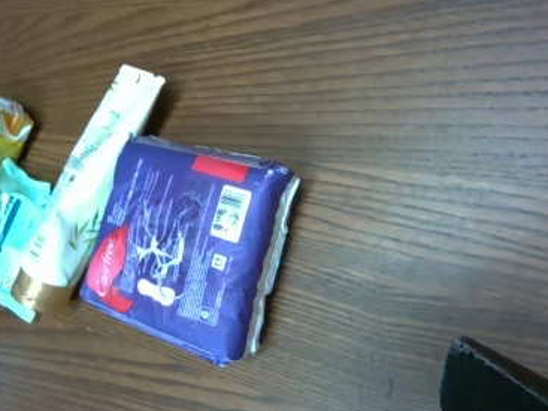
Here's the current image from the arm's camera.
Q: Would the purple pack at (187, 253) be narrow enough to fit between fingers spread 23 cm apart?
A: yes
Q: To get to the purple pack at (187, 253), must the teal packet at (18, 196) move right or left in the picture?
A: right
